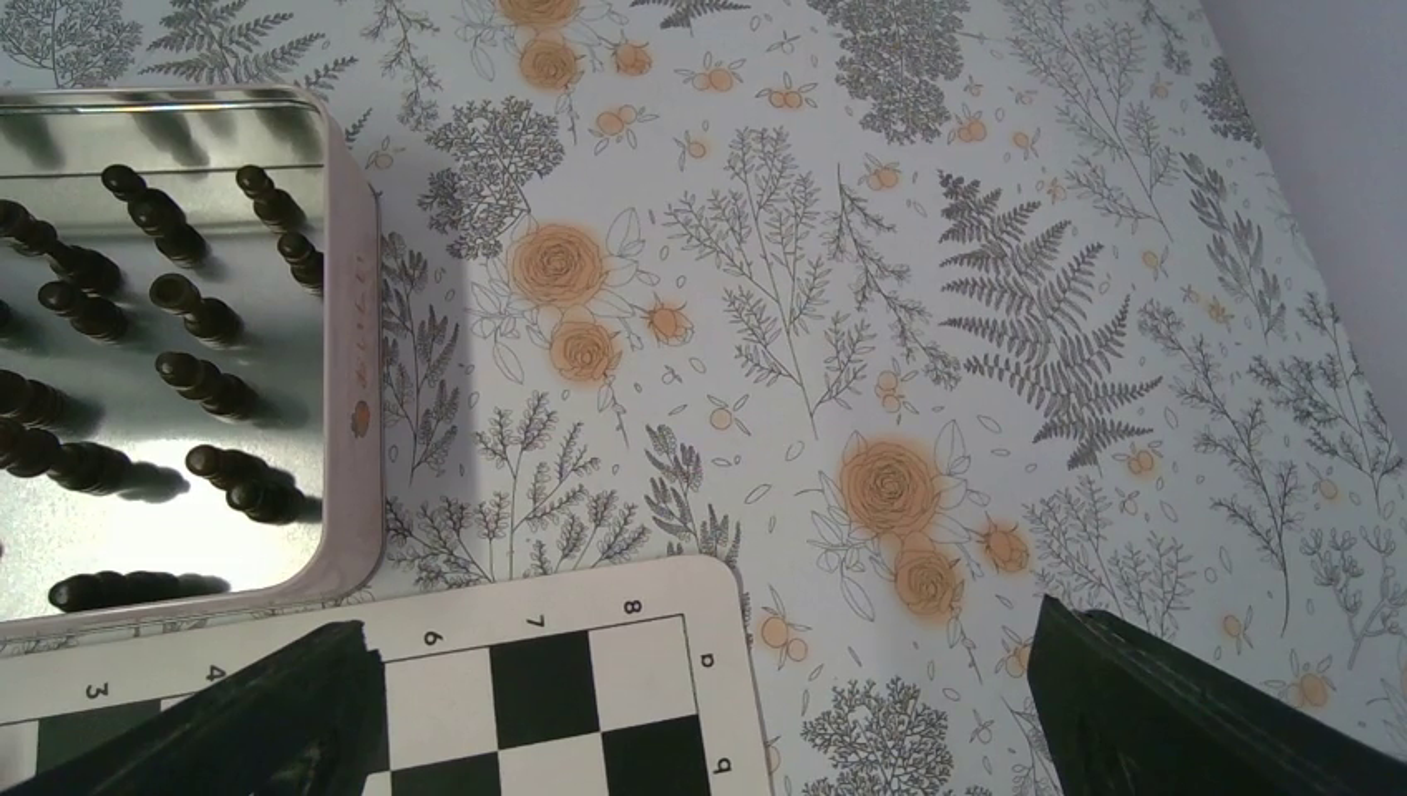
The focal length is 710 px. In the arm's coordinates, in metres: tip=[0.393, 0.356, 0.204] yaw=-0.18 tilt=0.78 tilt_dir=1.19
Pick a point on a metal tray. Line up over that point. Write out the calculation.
Metal tray: at (357, 332)
Spot straight below the gripper: (633, 642)
Gap right in the image ≈ -0.106 m
Gap up in the image ≈ 0.109 m
Image right, in the arm's axes = (cos(yaw), sin(yaw)) = (cos(-0.18), sin(-0.18)) = (0.984, -0.179)
Image up, in the arm's axes = (-sin(yaw), cos(yaw)) = (0.179, 0.984)
Move = gap right × image right + gap up × image up = -0.106 × (0.984, -0.179) + 0.109 × (0.179, 0.984) = (-0.085, 0.126) m
Target = tip + move = (0.393, 0.356) + (-0.085, 0.126) = (0.308, 0.482) m
Length of the move = √((-0.085)² + 0.126²) = 0.152 m
Lined up before moving (within 0.02 m)? 0.152 ≥ 0.02, so no
